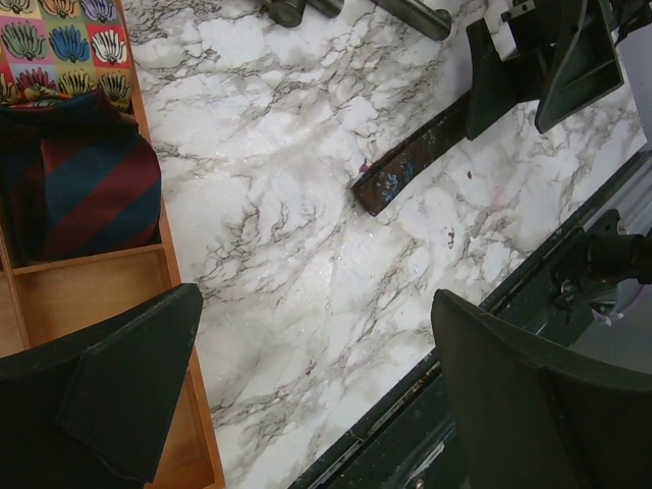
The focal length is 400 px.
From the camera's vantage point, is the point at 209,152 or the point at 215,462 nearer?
the point at 215,462

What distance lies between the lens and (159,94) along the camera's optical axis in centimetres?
30.8

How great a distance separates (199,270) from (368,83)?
0.25m

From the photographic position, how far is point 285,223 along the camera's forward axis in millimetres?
356

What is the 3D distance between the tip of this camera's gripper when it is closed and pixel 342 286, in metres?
0.23

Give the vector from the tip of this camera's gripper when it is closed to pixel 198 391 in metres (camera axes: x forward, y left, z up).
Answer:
(0.120, 0.082, -0.078)

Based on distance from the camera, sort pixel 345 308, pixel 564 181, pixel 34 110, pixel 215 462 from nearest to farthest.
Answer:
pixel 34 110, pixel 215 462, pixel 345 308, pixel 564 181

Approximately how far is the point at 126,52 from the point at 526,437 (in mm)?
271

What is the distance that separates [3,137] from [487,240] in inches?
18.26

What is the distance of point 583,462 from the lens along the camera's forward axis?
2.47 inches

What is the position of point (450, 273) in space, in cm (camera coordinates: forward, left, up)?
(45.4, -13.9, -2.7)

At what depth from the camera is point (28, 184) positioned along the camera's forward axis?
9.39 inches

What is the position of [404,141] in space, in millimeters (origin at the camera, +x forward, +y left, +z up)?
(410, -78, 111)

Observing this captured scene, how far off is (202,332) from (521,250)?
410 mm

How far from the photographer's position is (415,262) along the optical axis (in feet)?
1.41

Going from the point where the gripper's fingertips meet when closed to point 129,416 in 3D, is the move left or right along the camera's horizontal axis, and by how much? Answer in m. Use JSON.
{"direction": "left", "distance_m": 0.043}

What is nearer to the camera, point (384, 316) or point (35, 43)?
point (35, 43)

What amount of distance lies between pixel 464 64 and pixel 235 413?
0.46 m

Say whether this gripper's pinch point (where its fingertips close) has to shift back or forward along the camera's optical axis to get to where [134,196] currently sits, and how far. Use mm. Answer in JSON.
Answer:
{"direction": "forward", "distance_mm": 78}

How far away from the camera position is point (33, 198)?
0.23 meters

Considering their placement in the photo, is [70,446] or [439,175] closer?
[70,446]

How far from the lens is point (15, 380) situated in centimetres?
6.4

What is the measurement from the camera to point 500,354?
3.45 inches

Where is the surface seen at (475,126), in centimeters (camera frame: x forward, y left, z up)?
(42.6, -15.7, 13.2)

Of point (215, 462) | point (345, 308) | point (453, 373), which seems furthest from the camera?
point (345, 308)

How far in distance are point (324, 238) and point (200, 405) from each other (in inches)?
7.00

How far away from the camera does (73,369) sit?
3.04 inches
